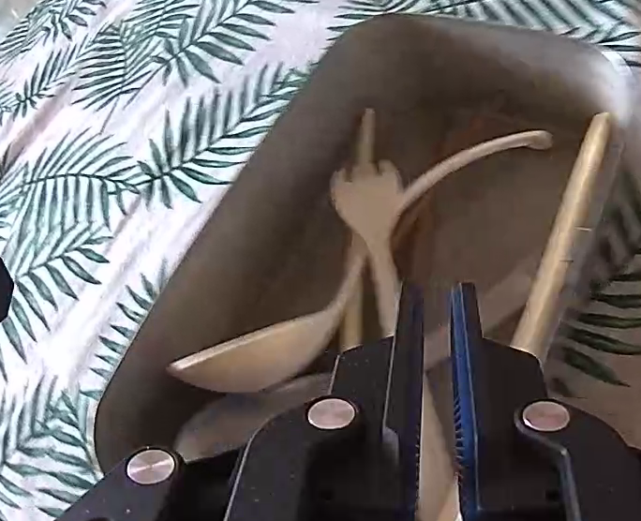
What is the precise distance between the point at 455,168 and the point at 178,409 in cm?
13.8

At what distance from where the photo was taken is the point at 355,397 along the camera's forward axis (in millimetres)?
91

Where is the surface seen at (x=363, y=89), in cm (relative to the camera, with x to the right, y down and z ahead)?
(1.7, -7.2, 23.8)

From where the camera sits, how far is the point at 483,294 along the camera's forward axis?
0.204m

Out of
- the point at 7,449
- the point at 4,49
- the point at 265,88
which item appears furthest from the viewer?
the point at 4,49

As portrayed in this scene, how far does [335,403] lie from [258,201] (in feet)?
0.451

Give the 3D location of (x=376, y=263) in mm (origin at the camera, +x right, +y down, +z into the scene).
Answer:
(19, 1, 199)

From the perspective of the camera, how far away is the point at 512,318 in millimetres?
196

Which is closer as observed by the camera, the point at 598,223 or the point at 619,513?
the point at 619,513

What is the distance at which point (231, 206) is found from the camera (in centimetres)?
20.5

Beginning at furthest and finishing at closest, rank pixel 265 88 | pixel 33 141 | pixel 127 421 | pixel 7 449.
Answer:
pixel 33 141 → pixel 265 88 → pixel 7 449 → pixel 127 421

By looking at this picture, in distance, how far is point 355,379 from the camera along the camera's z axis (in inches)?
3.75

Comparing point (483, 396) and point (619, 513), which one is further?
point (483, 396)

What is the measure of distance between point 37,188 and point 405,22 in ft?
0.846

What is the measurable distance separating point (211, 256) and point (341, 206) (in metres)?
0.051

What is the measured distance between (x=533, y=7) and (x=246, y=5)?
18.7 cm

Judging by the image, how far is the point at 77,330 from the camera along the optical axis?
272 mm

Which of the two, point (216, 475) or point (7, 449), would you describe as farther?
point (7, 449)

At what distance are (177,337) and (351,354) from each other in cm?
11.3

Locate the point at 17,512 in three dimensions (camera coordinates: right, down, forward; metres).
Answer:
(-0.151, 0.126, 0.235)

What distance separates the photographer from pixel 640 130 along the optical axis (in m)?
0.212

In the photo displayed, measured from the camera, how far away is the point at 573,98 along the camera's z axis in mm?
198

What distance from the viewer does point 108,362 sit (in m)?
0.256
